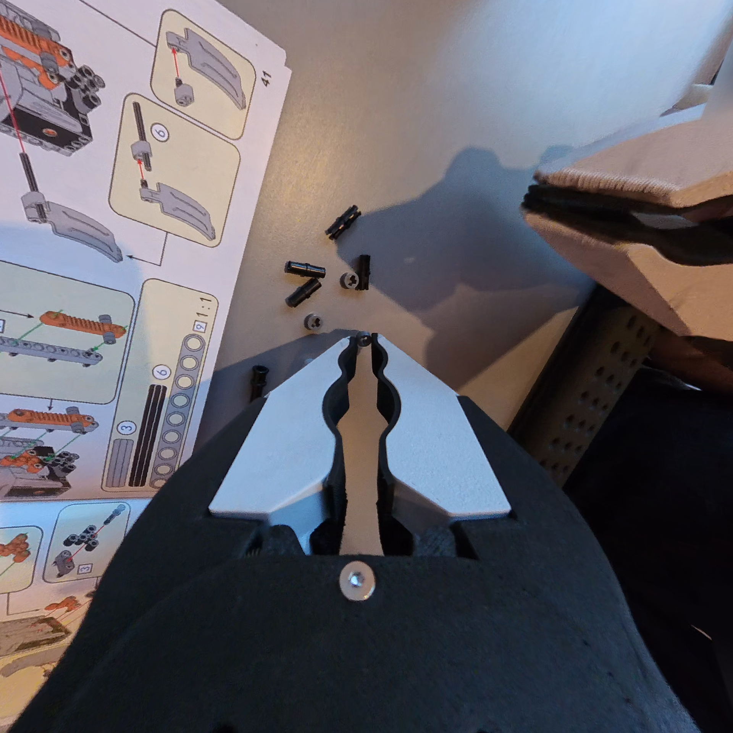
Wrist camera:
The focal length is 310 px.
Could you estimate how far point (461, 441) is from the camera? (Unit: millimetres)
Approx. 80 mm
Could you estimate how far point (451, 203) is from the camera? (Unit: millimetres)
Approx. 155 mm
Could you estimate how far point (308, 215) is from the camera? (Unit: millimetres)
Approx. 129 mm
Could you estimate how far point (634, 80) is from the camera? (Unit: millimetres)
Approx. 176 mm
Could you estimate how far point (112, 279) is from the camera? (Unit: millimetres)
Approx. 107 mm
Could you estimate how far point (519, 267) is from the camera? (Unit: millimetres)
Approx. 191 mm
